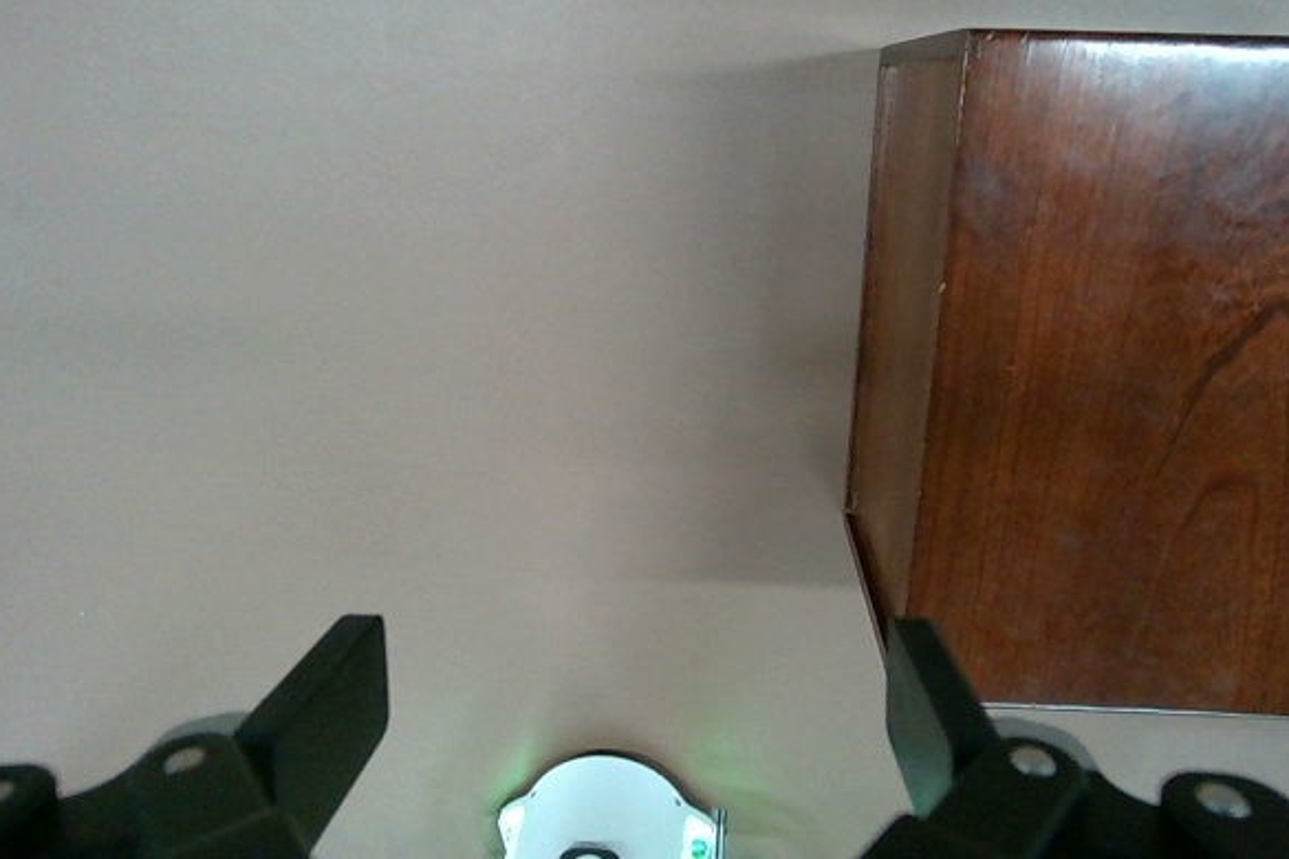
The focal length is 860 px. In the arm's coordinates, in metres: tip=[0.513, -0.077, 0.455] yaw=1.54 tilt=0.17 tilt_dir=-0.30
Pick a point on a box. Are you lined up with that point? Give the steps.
Box: at (1124, 375)
Going straight down, the gripper lands at: (703, 266)
Offset right in the image ≈ 0.205 m
Offset up in the image ≈ -0.020 m
Image right, in the arm's axes = (cos(yaw), sin(yaw)) = (cos(1.54), sin(1.54)) = (0.031, 1.000)
Image up, in the arm's axes = (-sin(yaw), cos(yaw)) = (-1.000, 0.031)
Move = offset right × image right + offset up × image up = 0.205 × (0.031, 1.000) + (-0.020) × (-1.000, 0.031) = (0.026, 0.204) m
Goal = tip + move = (0.513, -0.077) + (0.026, 0.204) = (0.539, 0.127) m
Length of the move = √(0.026² + 0.204²) = 0.206 m
Lined up (within 0.02 m)? 0.206 ≥ 0.02, so no
